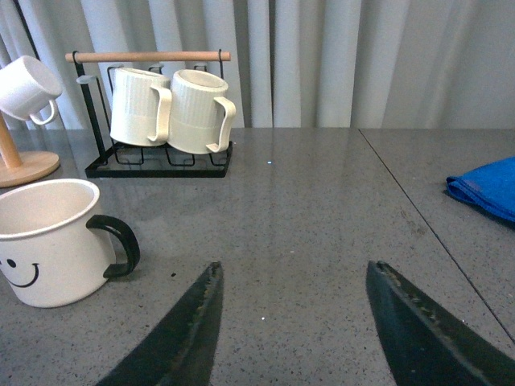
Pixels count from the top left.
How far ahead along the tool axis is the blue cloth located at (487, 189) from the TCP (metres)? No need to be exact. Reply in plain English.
The gripper's remaining advance to be level with the blue cloth located at (487, 189) is 0.28 metres.
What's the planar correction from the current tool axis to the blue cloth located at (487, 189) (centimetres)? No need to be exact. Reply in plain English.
In gripper coordinates, pointing the fingers straight at the blue cloth located at (487, 189) calls for a shift of 28 centimetres to the right and 12 centimetres down.
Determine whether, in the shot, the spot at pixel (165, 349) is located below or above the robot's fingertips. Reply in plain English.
The spot at pixel (165, 349) appears below the robot's fingertips in the shot.
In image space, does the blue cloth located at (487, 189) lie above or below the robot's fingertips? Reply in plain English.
In the photo, the blue cloth located at (487, 189) is above the robot's fingertips.
